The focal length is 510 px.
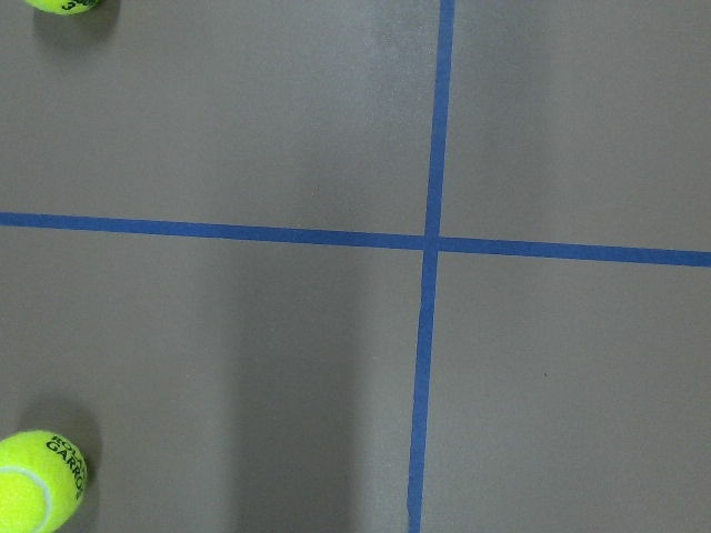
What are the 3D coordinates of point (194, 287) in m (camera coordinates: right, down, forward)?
(-0.116, 0.016, 0.369)

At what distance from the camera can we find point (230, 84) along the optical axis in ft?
1.22

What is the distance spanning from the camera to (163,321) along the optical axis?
1.214 ft

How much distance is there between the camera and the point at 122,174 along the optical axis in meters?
0.38

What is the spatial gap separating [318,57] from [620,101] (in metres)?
0.21

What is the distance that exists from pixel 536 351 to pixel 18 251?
0.38m

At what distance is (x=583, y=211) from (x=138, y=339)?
0.33 meters

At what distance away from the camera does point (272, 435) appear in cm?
36.0

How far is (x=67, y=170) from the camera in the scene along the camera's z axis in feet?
1.25

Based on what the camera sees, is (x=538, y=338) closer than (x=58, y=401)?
Yes

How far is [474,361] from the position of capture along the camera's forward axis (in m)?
0.35

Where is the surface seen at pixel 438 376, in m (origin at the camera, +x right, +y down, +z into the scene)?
(0.057, 0.077, 0.352)

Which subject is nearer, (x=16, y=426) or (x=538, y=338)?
(x=538, y=338)

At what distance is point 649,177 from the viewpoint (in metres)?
0.34

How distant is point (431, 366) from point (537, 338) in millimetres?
74

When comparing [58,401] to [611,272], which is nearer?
[611,272]

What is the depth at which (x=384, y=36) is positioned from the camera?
1.190ft

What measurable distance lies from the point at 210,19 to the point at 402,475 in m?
0.35

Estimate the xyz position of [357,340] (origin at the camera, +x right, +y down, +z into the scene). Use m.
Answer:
(0.001, 0.053, 0.357)

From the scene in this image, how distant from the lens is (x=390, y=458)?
1.156ft

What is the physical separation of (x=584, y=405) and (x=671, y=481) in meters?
0.07
